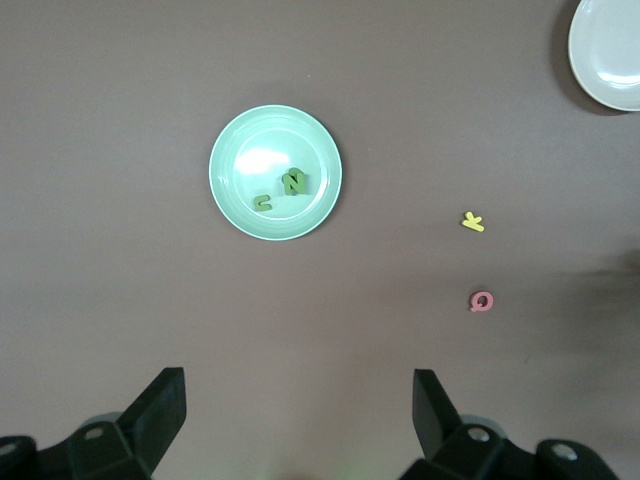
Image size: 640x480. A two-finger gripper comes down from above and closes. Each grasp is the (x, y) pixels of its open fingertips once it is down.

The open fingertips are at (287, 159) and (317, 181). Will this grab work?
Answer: No

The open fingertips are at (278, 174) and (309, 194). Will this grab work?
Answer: Yes

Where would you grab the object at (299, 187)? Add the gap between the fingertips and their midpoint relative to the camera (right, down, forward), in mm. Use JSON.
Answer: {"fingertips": [[269, 187], [317, 179]], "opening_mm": 76, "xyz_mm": [-46, -93, 595]}

